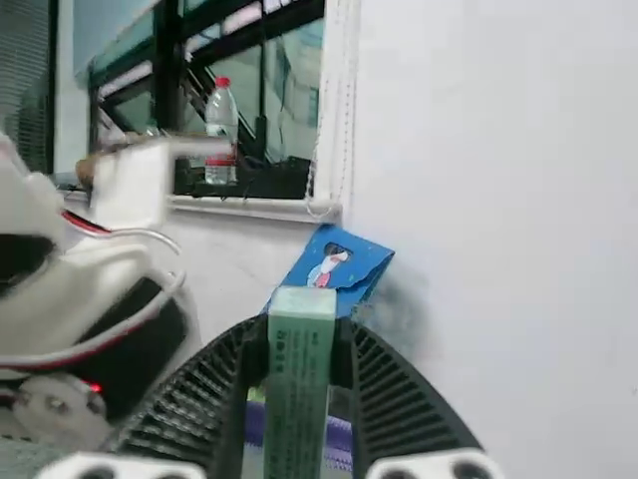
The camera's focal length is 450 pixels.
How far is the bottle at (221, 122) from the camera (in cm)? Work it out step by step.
True size ≈ 24.0 cm
Edges: (220, 185), (222, 77)
Size in the image = sqrt((222 - 220)^2 + (185 - 77)^2) = 108 px
Depth = focal length * true size / size in the image = 450 * 24.0 / 108 = 100.0 cm
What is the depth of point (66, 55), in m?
2.199
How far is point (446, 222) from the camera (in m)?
0.519
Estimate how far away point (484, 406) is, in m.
0.482
